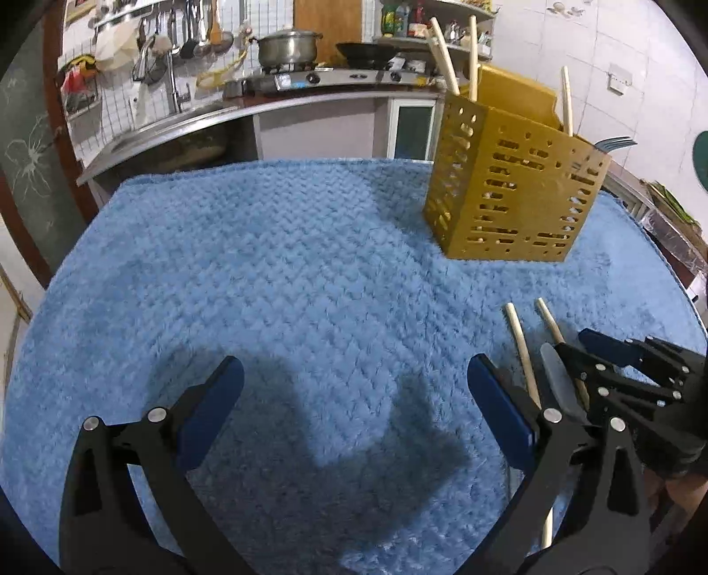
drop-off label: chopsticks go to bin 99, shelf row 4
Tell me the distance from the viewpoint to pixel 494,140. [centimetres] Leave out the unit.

14.4

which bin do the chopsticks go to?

bin 99

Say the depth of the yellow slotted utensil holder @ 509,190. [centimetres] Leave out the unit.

17.2

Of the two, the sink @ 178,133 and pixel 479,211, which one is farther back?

sink @ 178,133

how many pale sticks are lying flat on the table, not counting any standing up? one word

two

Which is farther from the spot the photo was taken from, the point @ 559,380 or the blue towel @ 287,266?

blue towel

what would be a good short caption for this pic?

yellow utensil basket on a blue cloth

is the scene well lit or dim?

well lit

